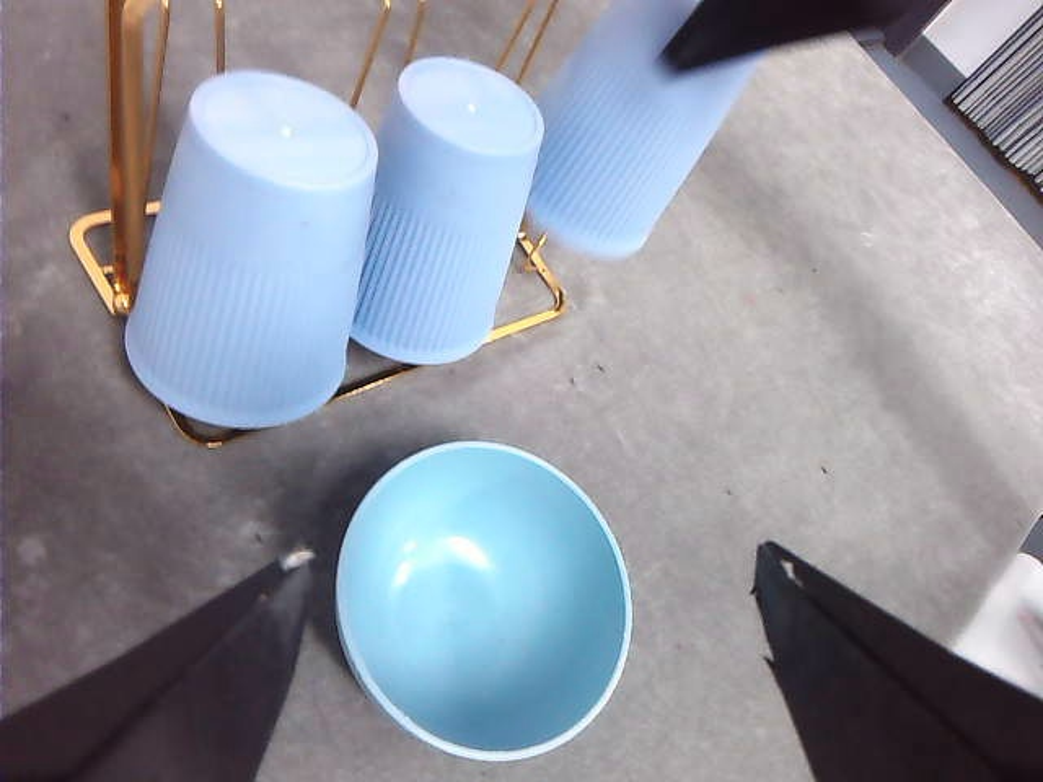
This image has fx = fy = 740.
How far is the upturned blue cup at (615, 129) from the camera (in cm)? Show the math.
Real span: about 7.3 cm
Opposite edges: (548, 85), (687, 176)
Span in the image = sqrt((687 - 548)^2 + (176 - 85)^2) = 166 px
Distance from the camera = focal length * real span / span in the image = 740 * 7.3 / 166 = 32.5 cm
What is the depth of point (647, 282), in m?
0.504
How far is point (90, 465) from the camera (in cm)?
30.1
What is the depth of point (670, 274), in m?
0.520
